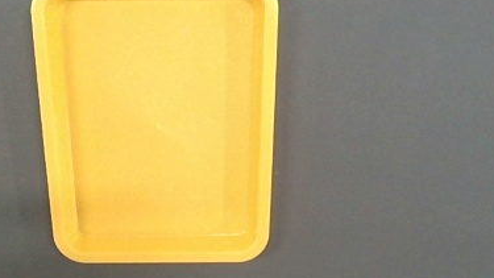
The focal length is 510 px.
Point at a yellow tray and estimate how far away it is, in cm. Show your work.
Pixel: (156, 65)
Opposite edges: (41, 118), (273, 118)
Span in pixels = 273 - 41 = 232 px
True span: about 26.7 cm
Distance from the camera = focal length * true span / span in pixels = 510 * 26.7 / 232 = 58.7 cm
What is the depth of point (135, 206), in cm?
64.5
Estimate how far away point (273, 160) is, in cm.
62.4
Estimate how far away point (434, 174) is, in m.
0.625
